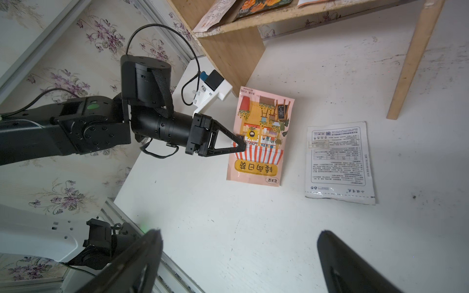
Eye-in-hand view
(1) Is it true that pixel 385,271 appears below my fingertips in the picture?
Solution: yes
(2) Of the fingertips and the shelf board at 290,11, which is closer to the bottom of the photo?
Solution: the fingertips
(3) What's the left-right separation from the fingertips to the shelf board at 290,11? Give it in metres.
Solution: 0.074 metres right
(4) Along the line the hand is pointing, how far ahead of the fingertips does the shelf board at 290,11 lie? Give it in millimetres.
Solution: approx. 222 millimetres
